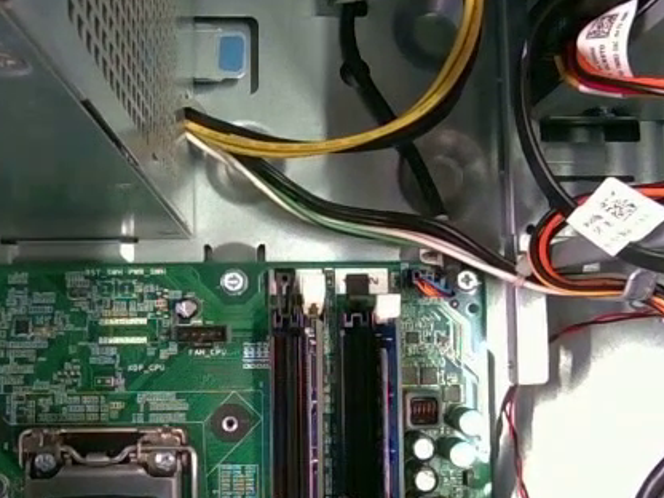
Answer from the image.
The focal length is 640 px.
Operator: How do the spot at (130, 177) and the spot at (441, 423) compare, which is closer to the camera?
Robot: The spot at (130, 177)
Operator: Measure how much further back the spot at (645, 168) is relative to the spot at (624, 256).
Robot: 75 mm
Operator: How far away from the viewer does the spot at (455, 417) sit?
Robot: 190 mm
